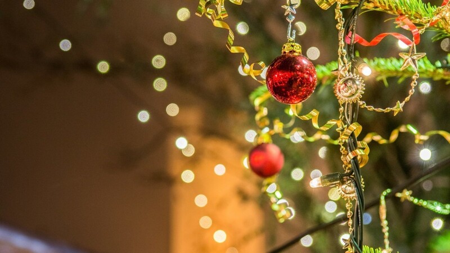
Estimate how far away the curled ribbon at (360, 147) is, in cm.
55.5
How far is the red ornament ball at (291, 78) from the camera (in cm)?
58.7
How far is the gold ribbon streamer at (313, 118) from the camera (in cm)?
58.5
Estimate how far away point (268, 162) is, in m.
0.832
